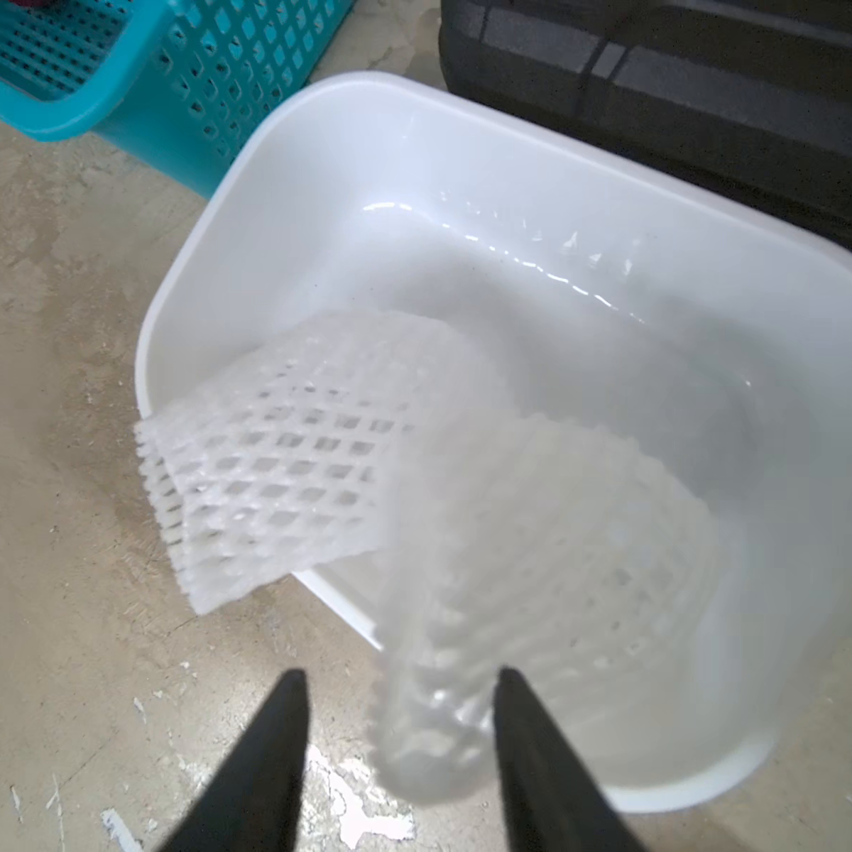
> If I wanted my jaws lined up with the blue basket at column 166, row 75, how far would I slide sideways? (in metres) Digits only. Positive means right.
-0.095
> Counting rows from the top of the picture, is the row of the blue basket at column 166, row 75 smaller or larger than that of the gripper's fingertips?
smaller
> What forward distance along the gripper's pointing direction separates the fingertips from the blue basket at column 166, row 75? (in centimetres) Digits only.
16.7
